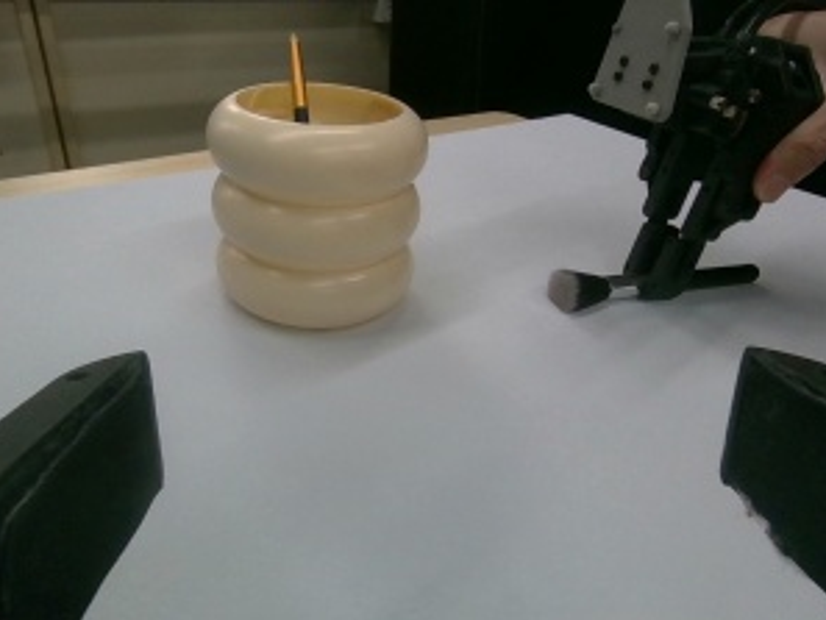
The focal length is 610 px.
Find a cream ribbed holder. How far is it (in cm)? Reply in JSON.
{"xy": [312, 187], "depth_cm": 25.3}
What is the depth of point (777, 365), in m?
0.080
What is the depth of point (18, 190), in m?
0.451
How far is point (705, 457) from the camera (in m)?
0.248
